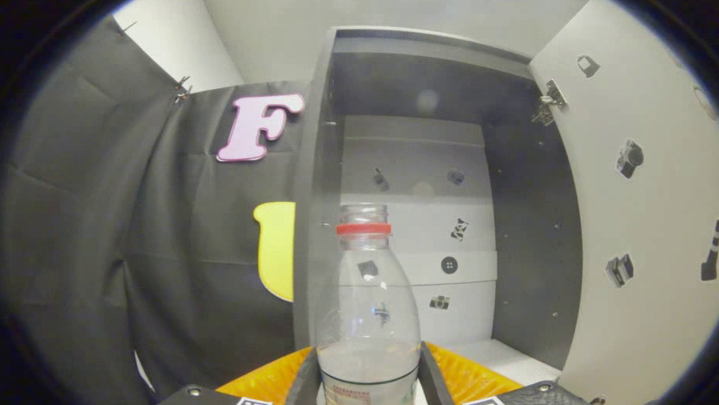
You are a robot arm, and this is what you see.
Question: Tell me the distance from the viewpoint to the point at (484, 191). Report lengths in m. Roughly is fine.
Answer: Maybe 0.57 meters.

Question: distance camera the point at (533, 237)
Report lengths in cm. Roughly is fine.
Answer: 39 centimeters or so.

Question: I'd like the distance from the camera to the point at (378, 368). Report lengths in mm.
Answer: Around 91 millimeters.

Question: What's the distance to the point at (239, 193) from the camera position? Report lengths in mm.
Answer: About 752 millimeters from the camera.

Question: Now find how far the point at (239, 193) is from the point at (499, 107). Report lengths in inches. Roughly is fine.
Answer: My estimate is 32 inches.

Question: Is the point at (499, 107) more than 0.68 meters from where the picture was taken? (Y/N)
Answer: N

